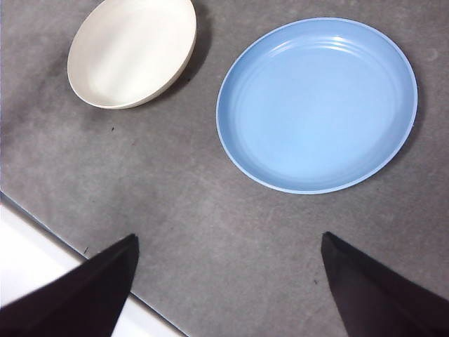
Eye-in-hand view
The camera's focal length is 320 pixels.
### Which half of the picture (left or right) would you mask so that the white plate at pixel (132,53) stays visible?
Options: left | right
right

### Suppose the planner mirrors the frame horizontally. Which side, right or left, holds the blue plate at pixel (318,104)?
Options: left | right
left

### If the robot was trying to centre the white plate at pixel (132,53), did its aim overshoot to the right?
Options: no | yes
yes

